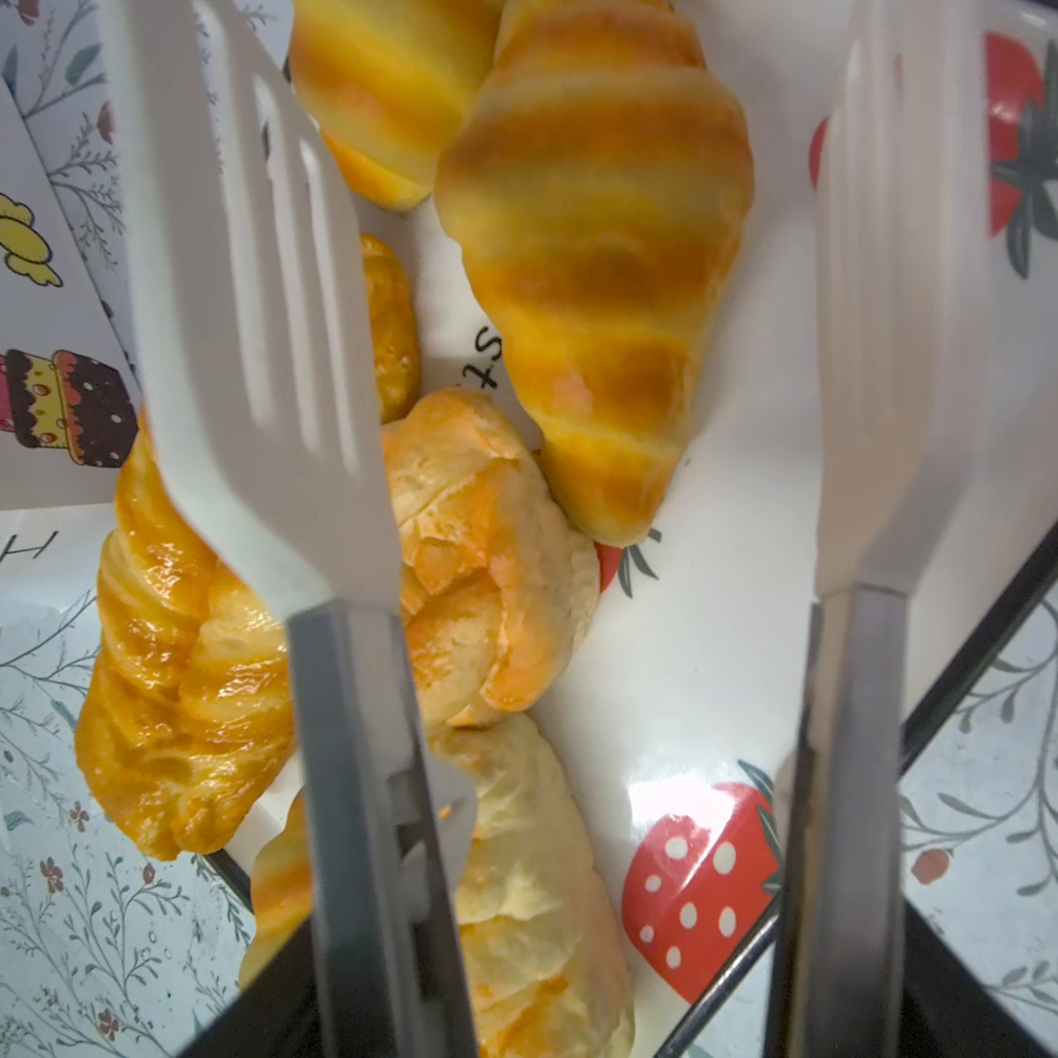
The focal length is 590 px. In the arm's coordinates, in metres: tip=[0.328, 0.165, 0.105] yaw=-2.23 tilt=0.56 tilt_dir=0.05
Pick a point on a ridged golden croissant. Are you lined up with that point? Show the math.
Ridged golden croissant: pixel (596, 167)
Spot straight below the gripper: (721, 682)
Error right in the picture ≈ -0.018 m
Error up in the picture ≈ 0.120 m
Picture right, in the arm's axes = (cos(yaw), sin(yaw)) = (cos(-2.23), sin(-2.23)) = (-0.612, -0.790)
Picture up, in the arm's axes = (-sin(yaw), cos(yaw)) = (0.790, -0.612)
Move = error right × picture right + error up × picture up = -0.018 × (-0.612, -0.790) + 0.120 × (0.790, -0.612) = (0.106, -0.059) m
Goal = tip + move = (0.328, 0.165) + (0.106, -0.059) = (0.434, 0.106) m
Distance to move = √(0.106² + (-0.059)²) = 0.121 m
Lined up (within 0.02 m)? 0.121 ≥ 0.02, so no
